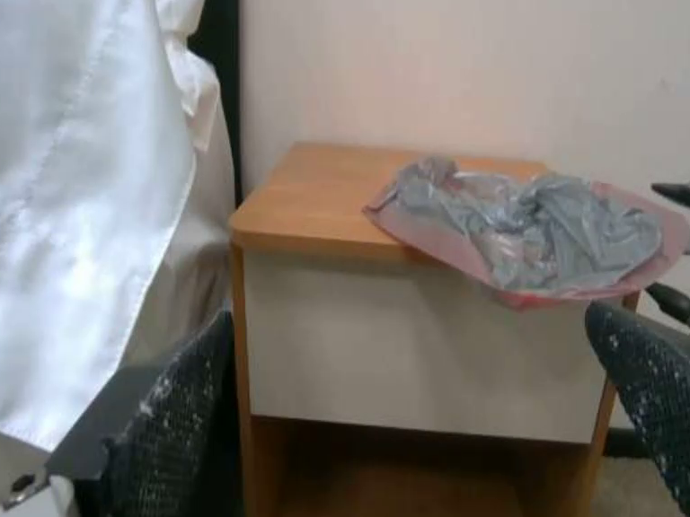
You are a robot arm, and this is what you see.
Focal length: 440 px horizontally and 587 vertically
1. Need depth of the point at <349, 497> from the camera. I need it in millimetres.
Around 675mm
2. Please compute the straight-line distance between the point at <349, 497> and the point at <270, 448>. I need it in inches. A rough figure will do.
Around 7in
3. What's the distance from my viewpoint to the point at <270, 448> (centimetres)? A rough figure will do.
Around 58cm
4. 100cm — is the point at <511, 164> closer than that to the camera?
Yes
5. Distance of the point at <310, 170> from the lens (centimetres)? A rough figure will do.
Around 58cm
